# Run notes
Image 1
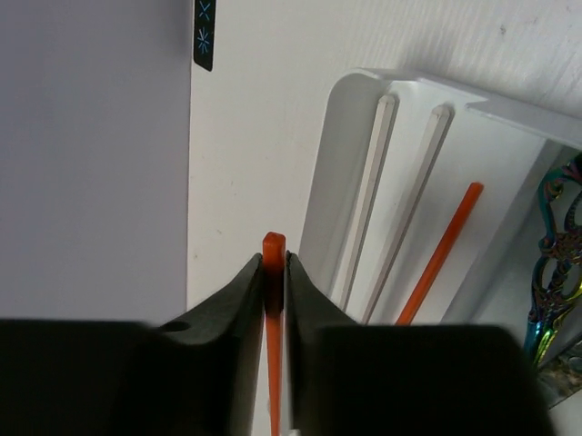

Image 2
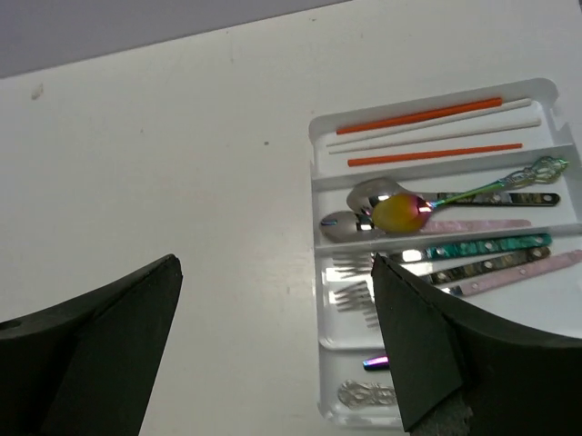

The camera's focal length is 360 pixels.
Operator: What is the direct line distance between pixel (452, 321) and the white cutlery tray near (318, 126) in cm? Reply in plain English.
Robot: Around 38.3 centimeters.
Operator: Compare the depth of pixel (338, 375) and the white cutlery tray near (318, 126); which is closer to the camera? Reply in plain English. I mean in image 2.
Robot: It's pixel (338, 375).
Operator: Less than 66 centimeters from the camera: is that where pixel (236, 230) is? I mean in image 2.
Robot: yes
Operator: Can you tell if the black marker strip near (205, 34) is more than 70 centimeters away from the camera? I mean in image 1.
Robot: no
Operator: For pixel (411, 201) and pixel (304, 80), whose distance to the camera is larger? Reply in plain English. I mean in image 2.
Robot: Farther: pixel (304, 80)
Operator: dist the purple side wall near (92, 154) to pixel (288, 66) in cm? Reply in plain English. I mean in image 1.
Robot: My estimate is 19.4 centimeters.
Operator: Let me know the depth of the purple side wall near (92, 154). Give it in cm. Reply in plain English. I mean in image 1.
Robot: Maybe 30.3 centimeters.
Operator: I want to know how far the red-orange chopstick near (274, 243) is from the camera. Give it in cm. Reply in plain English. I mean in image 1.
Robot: I'd estimate 12.9 centimeters.
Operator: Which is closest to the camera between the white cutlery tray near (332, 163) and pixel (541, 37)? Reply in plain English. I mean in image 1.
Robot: pixel (541, 37)
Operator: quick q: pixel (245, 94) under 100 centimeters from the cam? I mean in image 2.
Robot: yes
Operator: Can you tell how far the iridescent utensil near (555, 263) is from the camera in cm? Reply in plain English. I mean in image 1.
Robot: About 12.2 centimeters.
